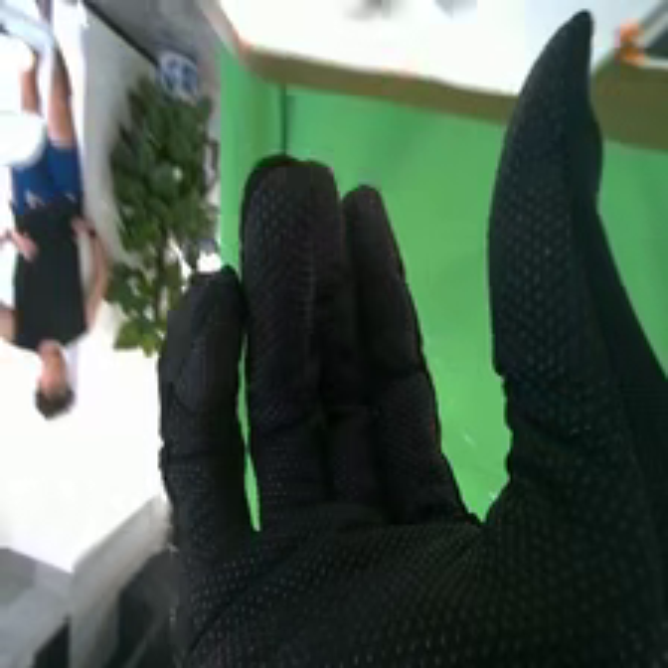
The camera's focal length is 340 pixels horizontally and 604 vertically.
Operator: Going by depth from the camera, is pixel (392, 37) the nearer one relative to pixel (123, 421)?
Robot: yes
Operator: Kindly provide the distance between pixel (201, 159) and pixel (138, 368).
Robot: About 1.22m.
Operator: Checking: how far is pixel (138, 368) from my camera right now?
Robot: 3.00m.
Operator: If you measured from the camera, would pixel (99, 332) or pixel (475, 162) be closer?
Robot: That's pixel (475, 162).
